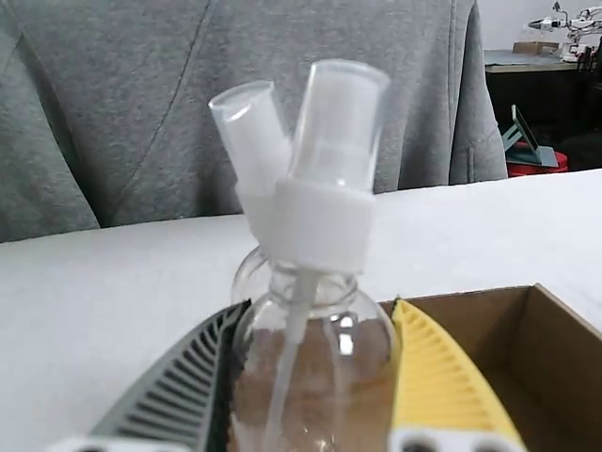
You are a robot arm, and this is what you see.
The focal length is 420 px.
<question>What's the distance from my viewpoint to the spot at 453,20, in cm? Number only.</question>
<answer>39.3</answer>
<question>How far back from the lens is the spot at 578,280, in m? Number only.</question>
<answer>0.280</answer>
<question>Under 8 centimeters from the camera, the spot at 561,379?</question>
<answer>No</answer>
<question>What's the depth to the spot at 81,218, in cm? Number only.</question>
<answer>40.8</answer>
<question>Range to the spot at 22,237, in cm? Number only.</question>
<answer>40.4</answer>
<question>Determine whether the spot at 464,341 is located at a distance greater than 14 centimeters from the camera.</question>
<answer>Yes</answer>
